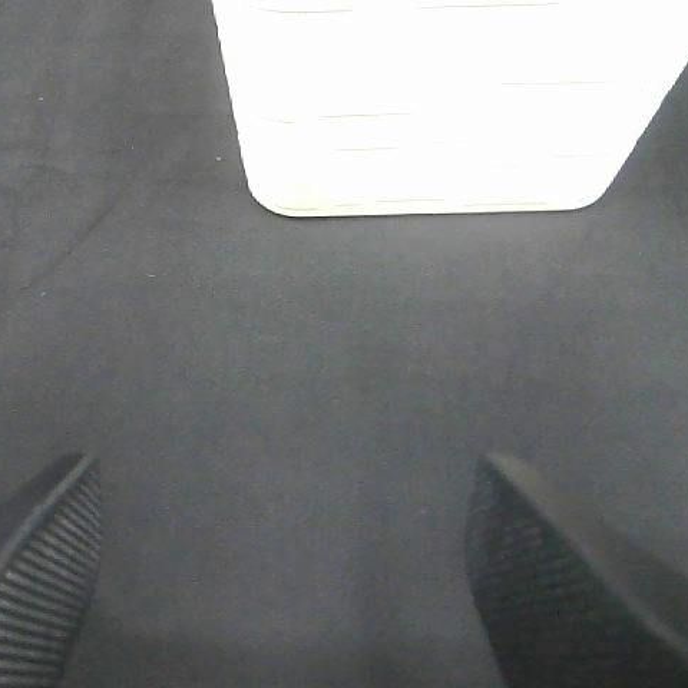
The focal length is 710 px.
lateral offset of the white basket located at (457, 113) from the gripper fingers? 90 mm to the right.
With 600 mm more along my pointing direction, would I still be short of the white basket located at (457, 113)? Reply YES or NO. NO.
